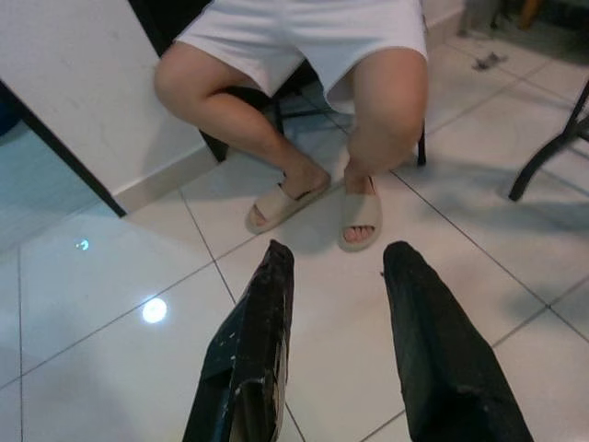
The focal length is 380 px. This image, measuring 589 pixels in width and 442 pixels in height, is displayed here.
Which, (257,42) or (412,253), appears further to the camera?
(257,42)

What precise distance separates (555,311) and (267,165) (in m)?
0.774

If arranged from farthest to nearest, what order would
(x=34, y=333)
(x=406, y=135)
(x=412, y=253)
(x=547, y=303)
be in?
1. (x=34, y=333)
2. (x=547, y=303)
3. (x=406, y=135)
4. (x=412, y=253)

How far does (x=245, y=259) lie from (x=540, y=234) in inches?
26.71

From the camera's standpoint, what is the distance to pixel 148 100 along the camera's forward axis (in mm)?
923

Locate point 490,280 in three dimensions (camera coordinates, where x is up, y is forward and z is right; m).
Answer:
(-0.124, 0.786, 0.407)

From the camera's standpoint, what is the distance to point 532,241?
2.686ft

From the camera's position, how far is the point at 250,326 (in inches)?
2.75

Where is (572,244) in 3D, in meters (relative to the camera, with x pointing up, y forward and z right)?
(-0.050, 0.801, 0.591)

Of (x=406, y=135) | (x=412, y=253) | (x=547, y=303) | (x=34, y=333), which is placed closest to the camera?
(x=412, y=253)

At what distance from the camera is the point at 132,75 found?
87.4 cm

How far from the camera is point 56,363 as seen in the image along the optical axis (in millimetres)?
870

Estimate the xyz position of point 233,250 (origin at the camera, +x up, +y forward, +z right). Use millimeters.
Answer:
(-76, 954, -162)

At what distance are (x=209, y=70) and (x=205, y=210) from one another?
0.406 m

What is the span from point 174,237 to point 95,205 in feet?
1.062

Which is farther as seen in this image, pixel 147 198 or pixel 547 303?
pixel 147 198

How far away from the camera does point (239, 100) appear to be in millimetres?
836

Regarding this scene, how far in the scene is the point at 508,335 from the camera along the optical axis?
71.1cm

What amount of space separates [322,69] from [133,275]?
0.683 metres

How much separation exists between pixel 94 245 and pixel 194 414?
1.130 m

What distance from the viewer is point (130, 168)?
1004 mm

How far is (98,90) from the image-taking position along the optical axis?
33.90 inches

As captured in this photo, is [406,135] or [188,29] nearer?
[406,135]
